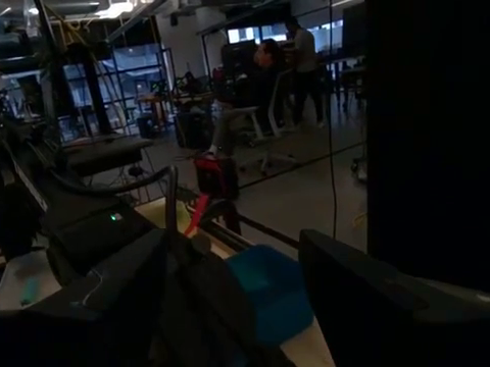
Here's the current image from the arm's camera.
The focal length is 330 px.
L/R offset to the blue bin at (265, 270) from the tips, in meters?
0.083 m to the right

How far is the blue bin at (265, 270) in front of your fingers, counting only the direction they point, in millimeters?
329 mm

